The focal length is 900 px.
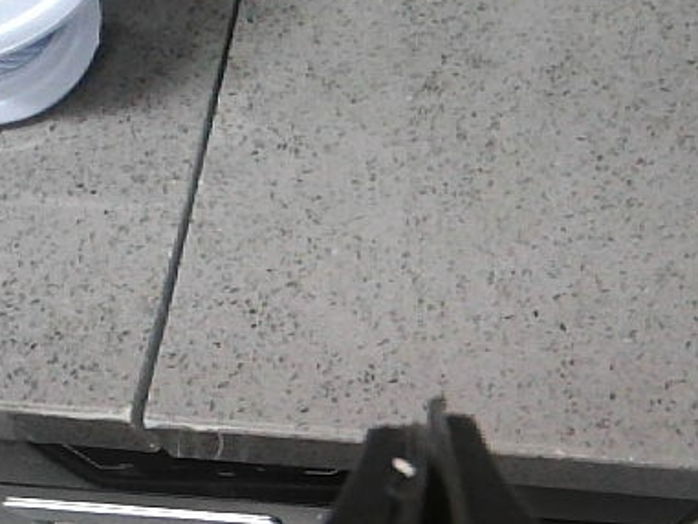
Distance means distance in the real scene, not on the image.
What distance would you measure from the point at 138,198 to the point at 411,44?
4.90 inches

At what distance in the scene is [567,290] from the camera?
12.19 inches

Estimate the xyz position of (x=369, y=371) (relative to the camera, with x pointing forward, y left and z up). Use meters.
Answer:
(0.302, -0.007, -0.036)

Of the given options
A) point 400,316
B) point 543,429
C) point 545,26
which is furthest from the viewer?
point 545,26

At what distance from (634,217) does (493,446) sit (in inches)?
3.94

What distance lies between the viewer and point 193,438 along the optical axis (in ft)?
1.001

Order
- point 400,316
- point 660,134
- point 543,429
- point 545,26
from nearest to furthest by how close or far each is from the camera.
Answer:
point 543,429 < point 400,316 < point 660,134 < point 545,26

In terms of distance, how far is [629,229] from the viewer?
1.045 feet

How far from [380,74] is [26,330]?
0.162 metres

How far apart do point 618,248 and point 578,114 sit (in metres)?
0.060

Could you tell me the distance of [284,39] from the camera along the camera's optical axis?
0.371m

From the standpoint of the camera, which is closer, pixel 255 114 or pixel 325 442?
pixel 325 442

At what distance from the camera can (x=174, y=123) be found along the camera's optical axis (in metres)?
0.355

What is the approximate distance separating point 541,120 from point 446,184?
0.155 feet

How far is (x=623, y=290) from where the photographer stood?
0.308 metres

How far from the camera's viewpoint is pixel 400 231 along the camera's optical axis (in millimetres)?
325

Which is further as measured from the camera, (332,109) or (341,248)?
(332,109)

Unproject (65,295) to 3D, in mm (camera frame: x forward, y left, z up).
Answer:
(324, 99, -12)

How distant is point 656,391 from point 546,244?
0.208 feet

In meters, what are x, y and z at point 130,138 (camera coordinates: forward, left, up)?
(0.354, 0.084, 0.048)

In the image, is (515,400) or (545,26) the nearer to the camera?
(515,400)

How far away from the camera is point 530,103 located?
34.8 centimetres

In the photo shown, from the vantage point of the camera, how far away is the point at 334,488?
444 millimetres
